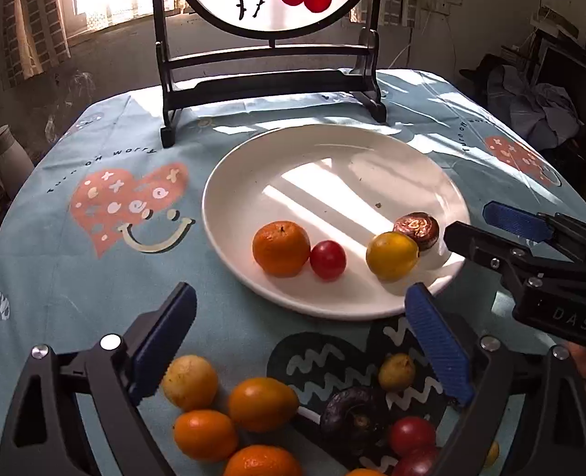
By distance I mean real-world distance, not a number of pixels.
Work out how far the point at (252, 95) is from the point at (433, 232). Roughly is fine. 35 centimetres
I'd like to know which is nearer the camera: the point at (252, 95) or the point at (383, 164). the point at (383, 164)
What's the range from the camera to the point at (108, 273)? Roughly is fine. 22 centimetres
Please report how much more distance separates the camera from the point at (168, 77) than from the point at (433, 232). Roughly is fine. 12 centimetres
